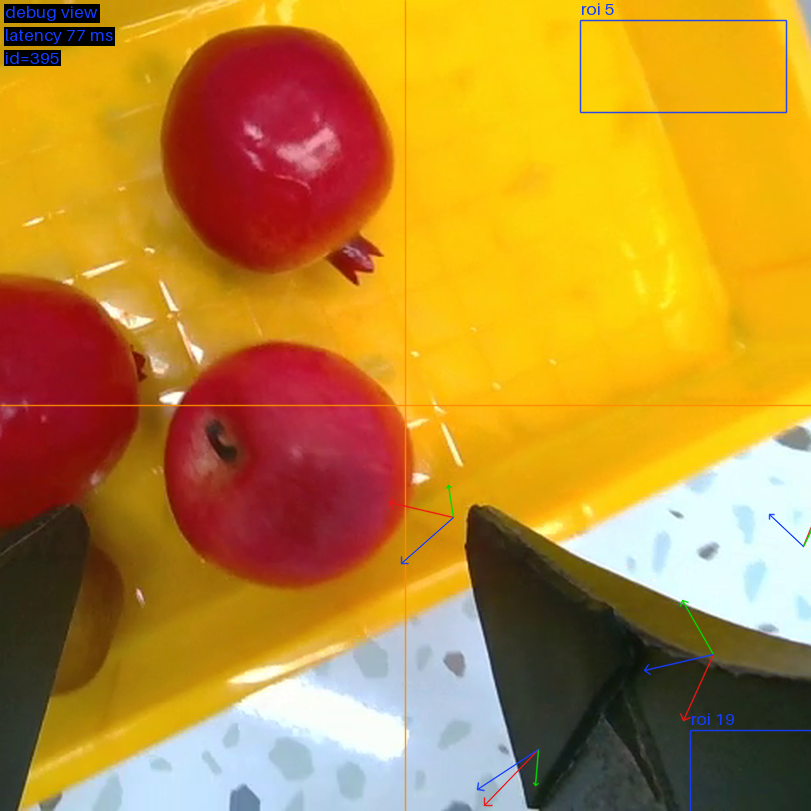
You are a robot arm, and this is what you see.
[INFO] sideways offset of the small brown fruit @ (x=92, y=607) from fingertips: 6.1 centimeters left
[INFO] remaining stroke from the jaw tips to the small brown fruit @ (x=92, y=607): 1.3 centimeters
